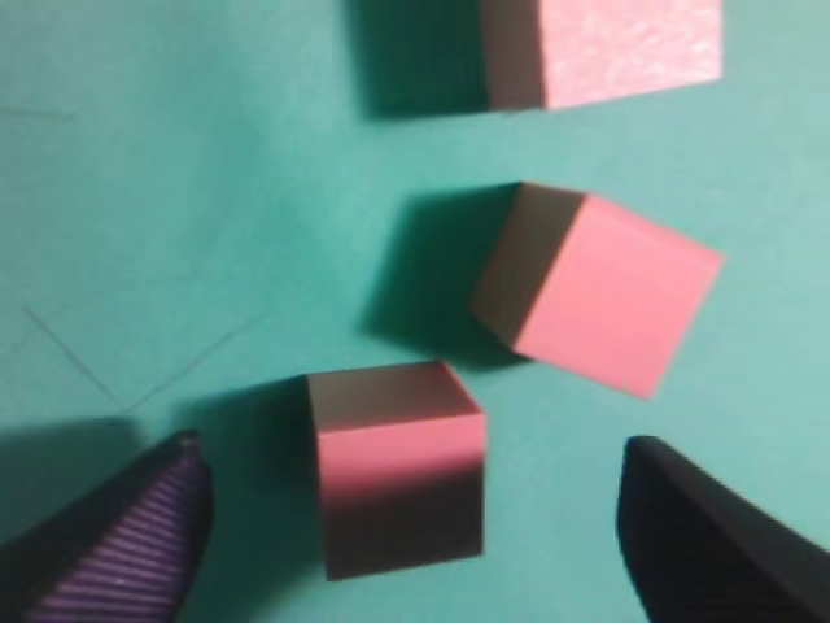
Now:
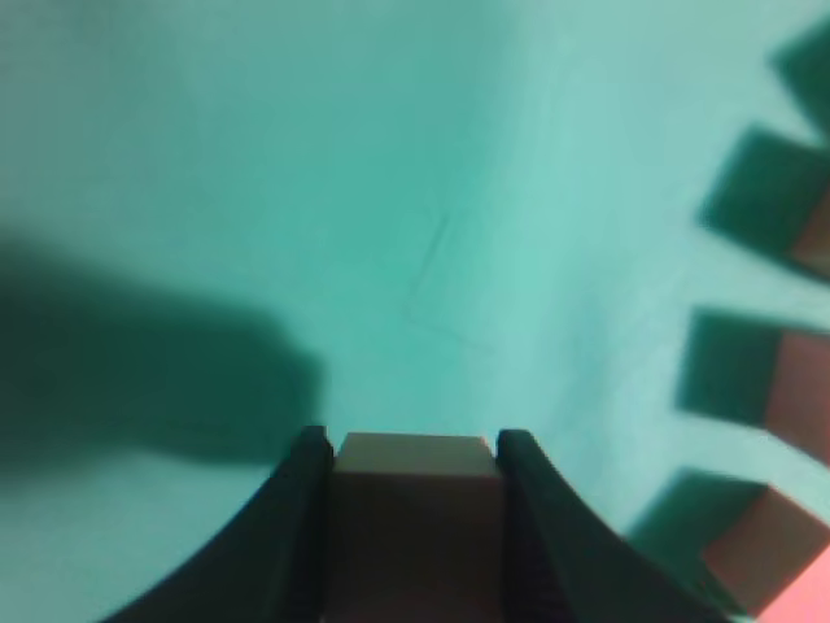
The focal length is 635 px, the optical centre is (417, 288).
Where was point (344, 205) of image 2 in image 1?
out of view
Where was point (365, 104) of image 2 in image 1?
out of view
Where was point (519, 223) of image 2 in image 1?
out of view
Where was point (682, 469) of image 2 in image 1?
[407, 196]
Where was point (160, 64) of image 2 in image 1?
out of view
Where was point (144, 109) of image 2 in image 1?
out of view
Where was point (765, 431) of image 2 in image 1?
[495, 112]
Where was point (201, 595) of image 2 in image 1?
on the gripper
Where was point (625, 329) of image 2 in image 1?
[253, 29]
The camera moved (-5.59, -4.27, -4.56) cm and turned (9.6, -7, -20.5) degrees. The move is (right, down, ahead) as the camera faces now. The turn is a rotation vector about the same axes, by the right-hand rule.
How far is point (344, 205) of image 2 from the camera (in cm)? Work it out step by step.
Match in image 1: out of view, so can't triangulate
Depth by eye ≈ 16.5 cm
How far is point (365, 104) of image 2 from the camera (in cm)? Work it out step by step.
Match in image 1: out of view, so can't triangulate
Depth by eye ≈ 16.4 cm
